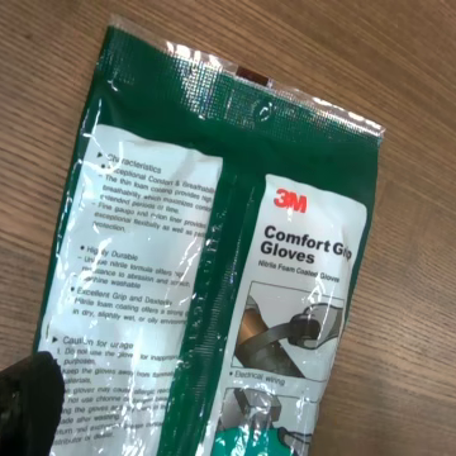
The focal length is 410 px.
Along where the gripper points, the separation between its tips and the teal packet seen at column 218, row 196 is 9 centimeters.
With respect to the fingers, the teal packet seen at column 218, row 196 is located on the left.
